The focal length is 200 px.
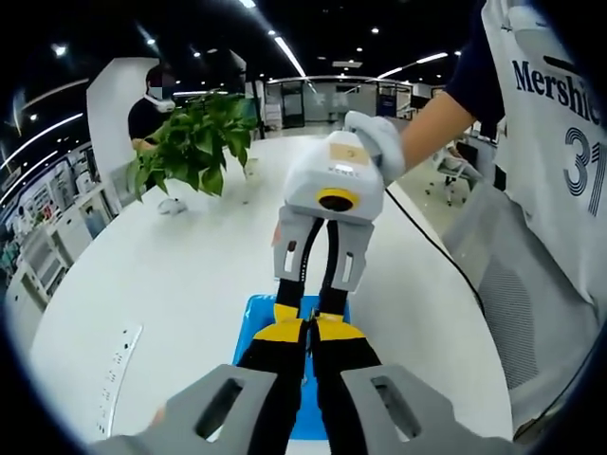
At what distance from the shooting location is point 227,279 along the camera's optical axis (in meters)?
0.328

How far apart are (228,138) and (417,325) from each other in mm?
549

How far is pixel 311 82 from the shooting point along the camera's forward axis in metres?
5.099

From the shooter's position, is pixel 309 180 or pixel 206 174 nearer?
pixel 309 180

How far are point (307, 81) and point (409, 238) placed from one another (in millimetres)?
6614

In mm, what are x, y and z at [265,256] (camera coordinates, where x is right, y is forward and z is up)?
(-80, 374, -53)

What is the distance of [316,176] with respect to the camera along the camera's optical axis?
12.0 cm

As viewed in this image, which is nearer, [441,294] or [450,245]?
[441,294]

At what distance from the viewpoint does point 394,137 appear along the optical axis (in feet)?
0.418

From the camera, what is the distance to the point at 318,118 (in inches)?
226.58

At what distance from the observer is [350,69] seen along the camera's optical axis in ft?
15.010

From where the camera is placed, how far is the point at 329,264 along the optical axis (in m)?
0.175

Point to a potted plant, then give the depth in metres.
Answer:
(194, 142), 0.366 metres

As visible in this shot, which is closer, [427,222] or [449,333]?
[449,333]

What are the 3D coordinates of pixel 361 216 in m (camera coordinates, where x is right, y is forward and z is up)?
(0.043, 0.152, 0.009)

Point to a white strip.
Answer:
(114,374)

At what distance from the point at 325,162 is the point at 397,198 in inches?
19.42

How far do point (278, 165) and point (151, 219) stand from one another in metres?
0.581

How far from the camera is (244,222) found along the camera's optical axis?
1.576 ft
